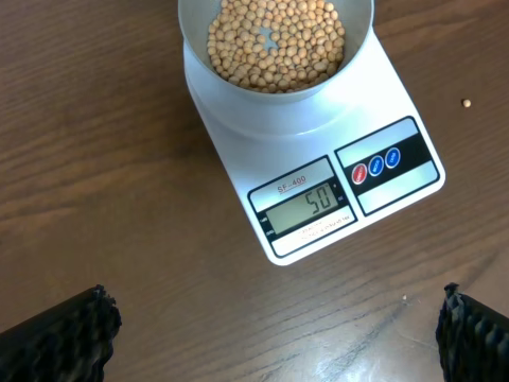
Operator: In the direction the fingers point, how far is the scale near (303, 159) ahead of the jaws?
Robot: 17.2 cm.
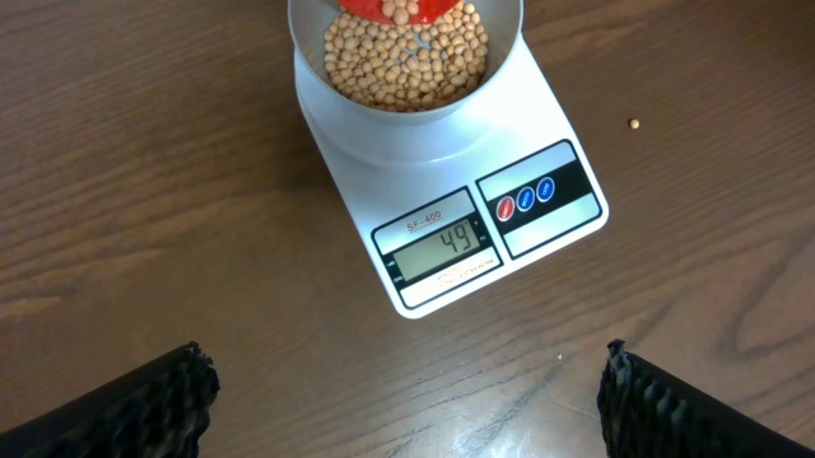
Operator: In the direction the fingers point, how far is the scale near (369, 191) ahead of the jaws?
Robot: 17.0 cm.
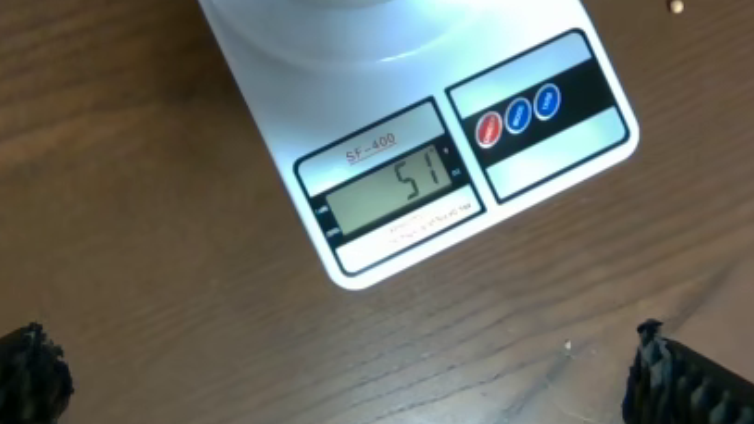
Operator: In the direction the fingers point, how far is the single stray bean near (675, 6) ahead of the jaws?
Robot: 22.1 cm.
